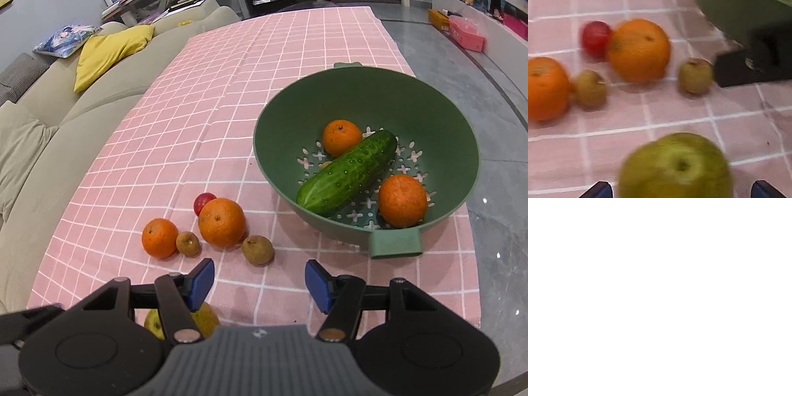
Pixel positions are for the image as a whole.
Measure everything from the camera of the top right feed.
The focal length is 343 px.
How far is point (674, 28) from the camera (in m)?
0.296
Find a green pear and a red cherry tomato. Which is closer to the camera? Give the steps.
Green pear: at (674, 190), depth: about 15.1 cm
Red cherry tomato: at (594, 38), depth: about 24.8 cm
Compare the depths: 15.1 < 24.8
Closer to the camera: green pear
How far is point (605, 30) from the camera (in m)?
0.253
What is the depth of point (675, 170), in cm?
15.4
